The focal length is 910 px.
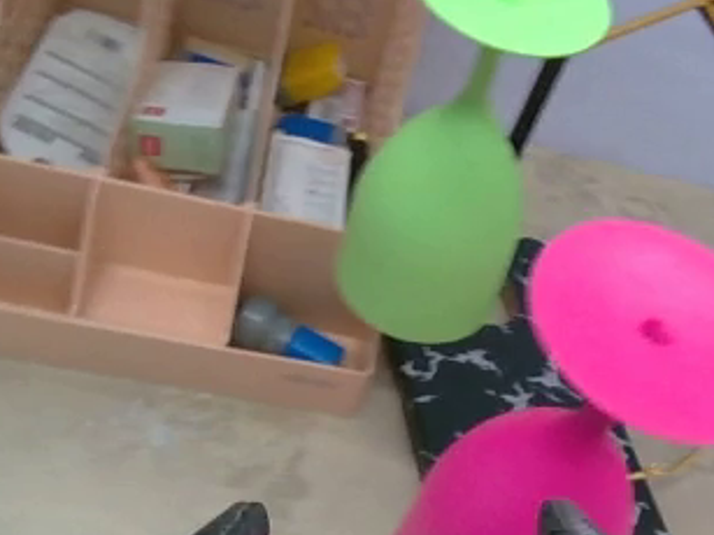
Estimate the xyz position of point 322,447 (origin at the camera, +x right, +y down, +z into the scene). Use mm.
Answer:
(-20, 104, 520)

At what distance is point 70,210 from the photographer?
50.9cm

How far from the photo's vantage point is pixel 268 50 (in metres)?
0.728

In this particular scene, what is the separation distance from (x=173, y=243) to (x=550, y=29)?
0.276 m

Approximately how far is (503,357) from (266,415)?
0.158 meters

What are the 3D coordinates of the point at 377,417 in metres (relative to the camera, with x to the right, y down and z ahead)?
(0.013, 0.091, 0.544)

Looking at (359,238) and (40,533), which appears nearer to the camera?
(359,238)

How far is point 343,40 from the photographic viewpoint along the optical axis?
0.720 m

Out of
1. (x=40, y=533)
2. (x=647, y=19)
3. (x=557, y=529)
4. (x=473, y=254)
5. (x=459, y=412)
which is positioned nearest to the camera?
(x=557, y=529)

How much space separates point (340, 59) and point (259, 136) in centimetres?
14.2

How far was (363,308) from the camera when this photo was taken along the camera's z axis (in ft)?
1.411

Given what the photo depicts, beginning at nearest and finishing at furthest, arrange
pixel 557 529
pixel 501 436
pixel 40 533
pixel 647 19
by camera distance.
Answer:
pixel 557 529, pixel 501 436, pixel 647 19, pixel 40 533

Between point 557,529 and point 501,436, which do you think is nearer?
point 557,529

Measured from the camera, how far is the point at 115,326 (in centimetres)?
49.4

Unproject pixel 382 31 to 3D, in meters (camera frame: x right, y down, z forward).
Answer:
(0.021, -0.178, 0.713)

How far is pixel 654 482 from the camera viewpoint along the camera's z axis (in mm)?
558

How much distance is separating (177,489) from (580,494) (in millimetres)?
267

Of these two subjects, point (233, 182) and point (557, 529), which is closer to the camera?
point (557, 529)

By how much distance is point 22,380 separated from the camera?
1.659 feet

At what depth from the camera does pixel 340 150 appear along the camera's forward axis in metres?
0.645

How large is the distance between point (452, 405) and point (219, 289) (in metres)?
0.154

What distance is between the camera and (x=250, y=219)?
0.507 metres

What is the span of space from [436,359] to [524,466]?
28.1 centimetres
